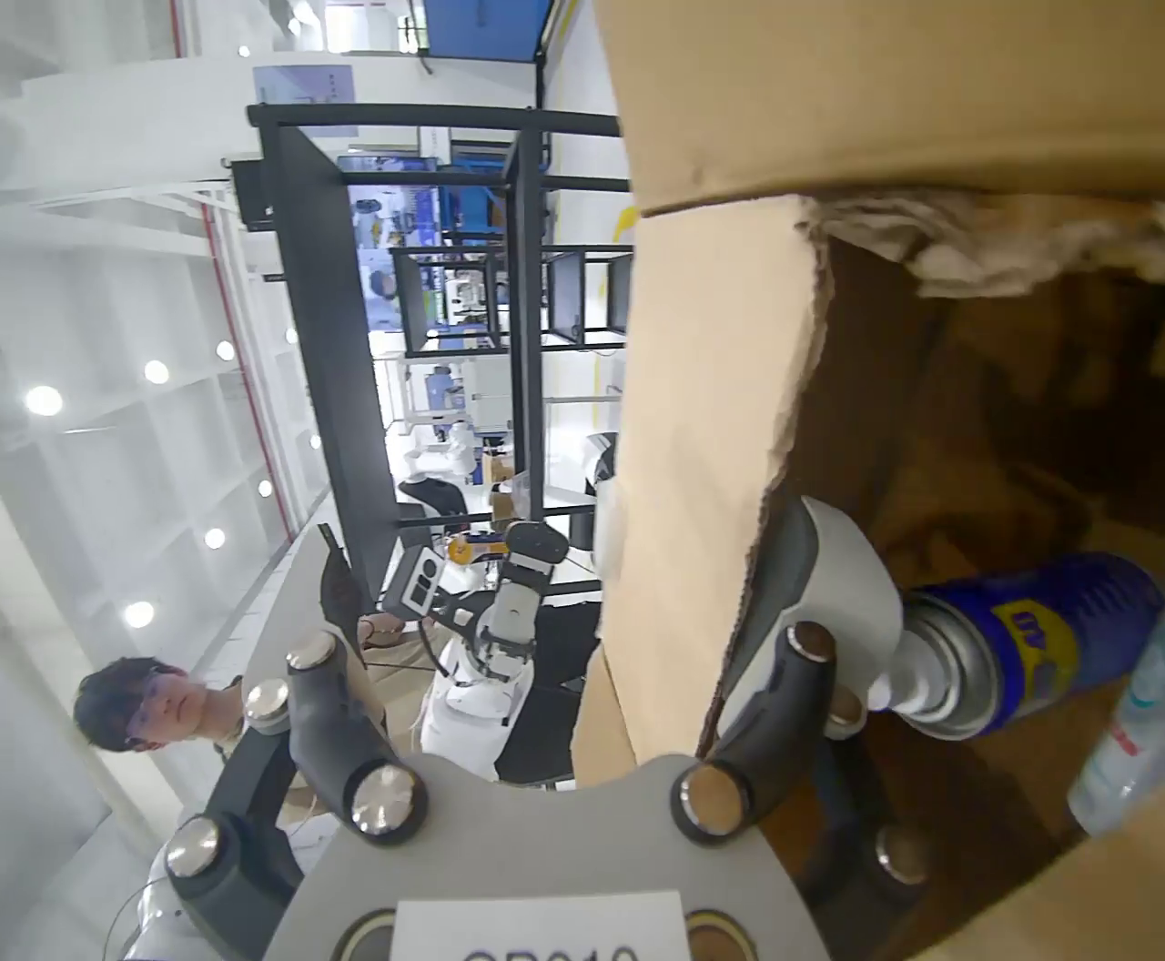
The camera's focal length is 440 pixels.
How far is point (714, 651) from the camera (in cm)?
11.0
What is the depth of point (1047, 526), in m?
0.17
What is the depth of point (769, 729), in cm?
6.4
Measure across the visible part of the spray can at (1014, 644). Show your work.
Real size ≈ 3.8 cm
Edge pixels: (998, 575), (1030, 712)
Apparent size = sqrt((1030 - 998)^2 + (712 - 575)^2) = 141 px
